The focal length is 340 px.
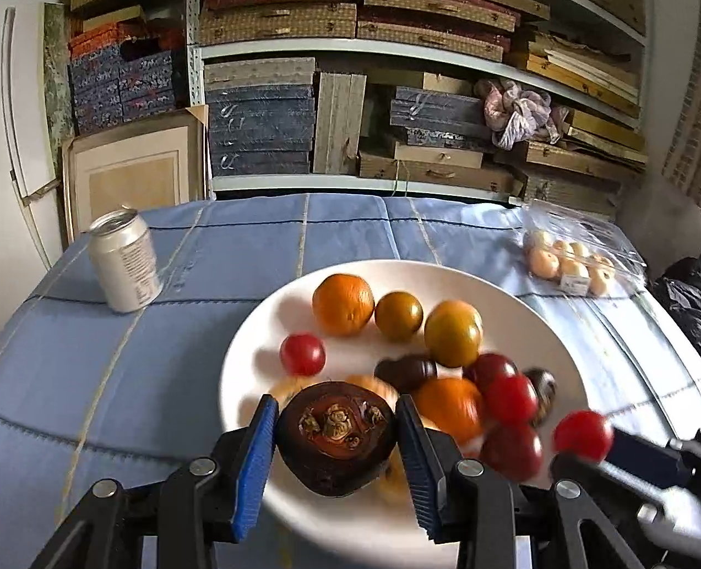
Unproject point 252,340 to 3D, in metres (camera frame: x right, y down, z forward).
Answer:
(-0.069, 0.039, 0.230)

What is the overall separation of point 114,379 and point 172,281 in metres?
0.136

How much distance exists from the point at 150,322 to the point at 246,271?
11.7cm

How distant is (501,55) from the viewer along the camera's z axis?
93.8cm

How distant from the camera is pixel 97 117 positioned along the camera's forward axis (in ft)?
3.236

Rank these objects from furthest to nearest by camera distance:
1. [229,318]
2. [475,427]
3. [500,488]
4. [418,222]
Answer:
[418,222]
[229,318]
[475,427]
[500,488]

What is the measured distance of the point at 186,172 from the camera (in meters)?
1.043

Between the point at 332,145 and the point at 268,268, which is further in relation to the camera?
the point at 332,145

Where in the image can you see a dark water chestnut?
(336, 438)

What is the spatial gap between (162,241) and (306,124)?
0.901 metres

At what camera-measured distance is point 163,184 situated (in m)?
1.038

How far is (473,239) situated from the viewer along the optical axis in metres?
0.440

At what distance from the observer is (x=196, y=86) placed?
3.196ft

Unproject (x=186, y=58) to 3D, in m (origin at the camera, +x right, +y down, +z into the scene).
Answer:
(-0.576, -0.845, 0.923)

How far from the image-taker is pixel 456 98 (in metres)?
1.077

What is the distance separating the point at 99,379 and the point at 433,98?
125.3 cm

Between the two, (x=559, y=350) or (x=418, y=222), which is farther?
(x=418, y=222)

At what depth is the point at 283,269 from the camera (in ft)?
1.169
